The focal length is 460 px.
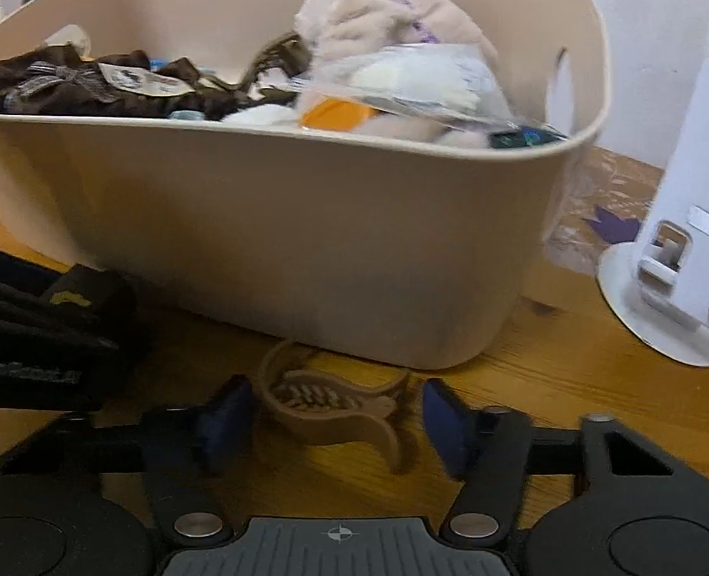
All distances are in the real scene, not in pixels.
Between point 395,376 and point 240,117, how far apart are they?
0.410 feet

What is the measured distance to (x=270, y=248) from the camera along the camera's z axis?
125 millimetres

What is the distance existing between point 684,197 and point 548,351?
0.297ft

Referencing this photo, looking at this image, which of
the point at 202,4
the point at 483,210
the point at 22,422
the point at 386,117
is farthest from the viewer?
the point at 202,4

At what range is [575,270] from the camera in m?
0.224

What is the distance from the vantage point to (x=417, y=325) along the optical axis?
142 millimetres

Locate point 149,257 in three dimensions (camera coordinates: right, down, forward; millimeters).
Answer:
(-72, -11, 151)

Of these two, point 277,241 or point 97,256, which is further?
point 97,256

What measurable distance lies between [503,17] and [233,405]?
0.228 m

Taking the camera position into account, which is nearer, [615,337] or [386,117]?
[386,117]

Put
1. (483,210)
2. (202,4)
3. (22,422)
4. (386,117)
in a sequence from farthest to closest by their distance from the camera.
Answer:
(202,4) → (22,422) → (386,117) → (483,210)

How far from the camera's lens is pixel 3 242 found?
225mm

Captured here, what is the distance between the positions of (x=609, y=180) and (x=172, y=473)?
34.1 centimetres

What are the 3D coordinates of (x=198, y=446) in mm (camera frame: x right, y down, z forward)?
(-30, 31, 83)

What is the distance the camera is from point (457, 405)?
10.6 centimetres

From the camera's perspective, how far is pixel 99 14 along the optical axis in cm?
23.8

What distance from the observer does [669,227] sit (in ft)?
0.533

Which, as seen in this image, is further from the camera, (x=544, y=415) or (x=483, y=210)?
(x=544, y=415)

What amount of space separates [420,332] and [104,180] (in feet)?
0.351

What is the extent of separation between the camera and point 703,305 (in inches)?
5.94

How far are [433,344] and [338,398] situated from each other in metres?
0.036

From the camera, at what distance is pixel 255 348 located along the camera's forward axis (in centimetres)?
18.0

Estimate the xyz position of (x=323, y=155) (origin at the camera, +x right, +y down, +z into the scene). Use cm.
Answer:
(-0.6, -2.6, 8.8)
